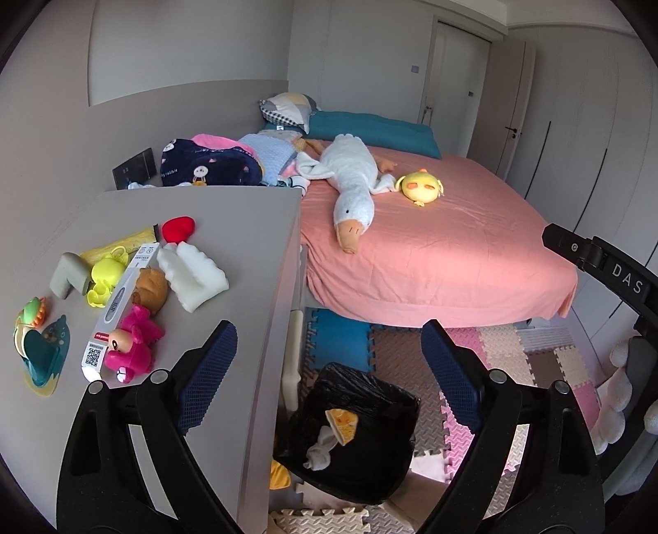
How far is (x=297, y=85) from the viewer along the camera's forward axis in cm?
233.4

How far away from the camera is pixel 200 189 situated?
0.407 meters

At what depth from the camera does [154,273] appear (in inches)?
7.75

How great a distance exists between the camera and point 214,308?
22.0cm

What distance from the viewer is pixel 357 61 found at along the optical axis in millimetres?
2165

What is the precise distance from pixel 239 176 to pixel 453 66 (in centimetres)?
438.5

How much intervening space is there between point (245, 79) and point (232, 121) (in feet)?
1.111

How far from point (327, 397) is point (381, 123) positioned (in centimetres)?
189.2

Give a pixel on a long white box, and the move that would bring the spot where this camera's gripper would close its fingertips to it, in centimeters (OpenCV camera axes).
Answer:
(119, 304), offset (-19.5, 0.5, 4.1)

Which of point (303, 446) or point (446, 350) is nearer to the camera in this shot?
point (446, 350)

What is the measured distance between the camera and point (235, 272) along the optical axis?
260 mm

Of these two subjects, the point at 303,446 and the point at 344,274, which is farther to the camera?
the point at 344,274

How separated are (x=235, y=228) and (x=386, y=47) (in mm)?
3016

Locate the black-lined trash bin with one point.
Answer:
(350, 436)

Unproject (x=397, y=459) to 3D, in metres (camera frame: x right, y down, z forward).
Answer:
(0.192, 0.569, 0.546)

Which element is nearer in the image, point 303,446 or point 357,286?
point 303,446

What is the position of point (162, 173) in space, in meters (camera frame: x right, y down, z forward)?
(-0.476, -0.250, 0.570)

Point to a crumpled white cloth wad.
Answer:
[321,450]

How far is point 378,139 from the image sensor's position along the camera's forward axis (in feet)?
5.732

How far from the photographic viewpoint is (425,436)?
2.370 feet
